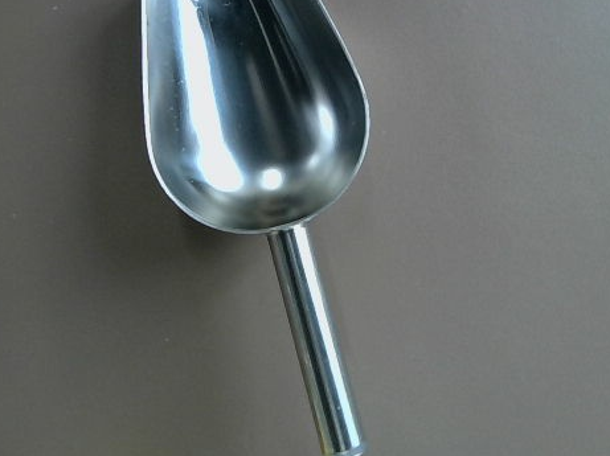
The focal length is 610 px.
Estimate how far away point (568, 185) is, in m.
0.30
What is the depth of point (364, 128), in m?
0.26
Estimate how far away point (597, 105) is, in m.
0.30
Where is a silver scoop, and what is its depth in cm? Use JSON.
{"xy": [256, 114], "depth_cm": 28.4}
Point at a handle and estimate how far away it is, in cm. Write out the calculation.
Pixel: (323, 373)
Edges: (297, 349), (335, 339)
Size in the image = √((335 - 297)² + (349 - 339)²) = 39 px
Actual size ≈ 1.6 cm
Distance from the camera = focal length × actual size / size in the image = 610 × 1.6 / 39 = 25.0 cm
